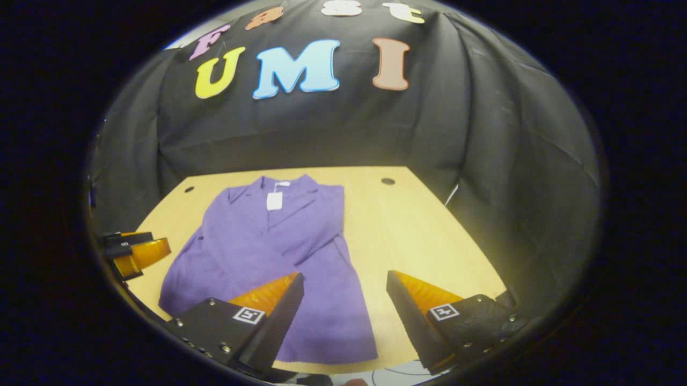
### Which is farther away in this picture, the spot at (229,155) or the spot at (271,280)?
The spot at (229,155) is more distant.

### Can you measure the spot at (325,106) to the spot at (229,155)?
Somewhere around 19.1 in.

### From the camera, how far is the spot at (325,106)?
That's 22.2 in.

### What's the depth of the spot at (436,257) in this frame?
12.1 in, roughly.

### Give me the depth of the spot at (297,124).
Its depth is about 23.5 in.

### how far apart the spot at (436,257) and the spot at (271,280)
Approximately 12.7 in.

### What depth would a depth sensor at the camera report for the spot at (316,103)?
The spot at (316,103) sits about 21.8 in away.

### Report the depth value at the spot at (468,124).
Close to 20.7 in.

